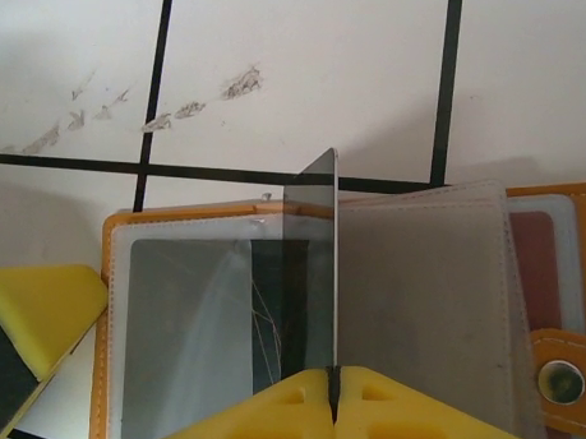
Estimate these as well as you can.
Q1. Quick one: depth of pixel x=77, y=79 (millimetres)? Number only.
A1. 193

Q2. Quick one: depth of pixel x=133, y=112 (millimetres)? Number only.
A2. 181

Q3. Quick one: depth of pixel x=418, y=289 (millimetres)? Number only.
A3. 129

Q4. Quick one: depth of pixel x=91, y=425 (millimetres)? Number only.
A4. 176

Q5. Quick one: depth of pixel x=331, y=185 (millimetres)? Number only.
A5. 93

